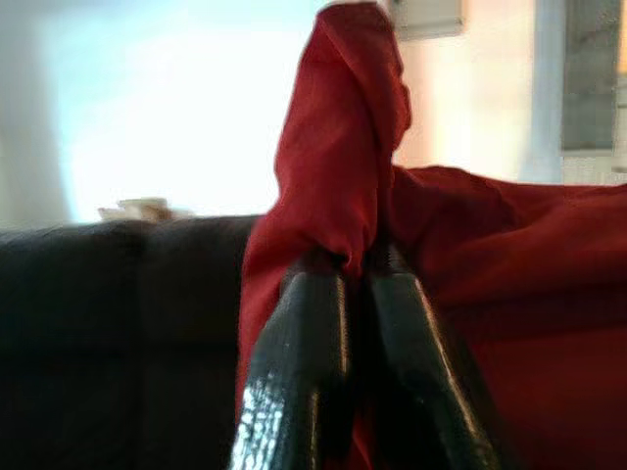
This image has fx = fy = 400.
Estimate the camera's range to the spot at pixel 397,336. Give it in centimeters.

Looks like 6.1 centimeters.

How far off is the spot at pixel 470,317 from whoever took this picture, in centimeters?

Somewhere near 9.7 centimeters.

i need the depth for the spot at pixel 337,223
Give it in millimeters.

Maybe 85 millimeters.

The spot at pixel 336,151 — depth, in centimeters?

It's 9.0 centimeters away.

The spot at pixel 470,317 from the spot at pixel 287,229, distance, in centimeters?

About 5.0 centimeters apart.

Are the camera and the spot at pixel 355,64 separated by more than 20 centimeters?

no

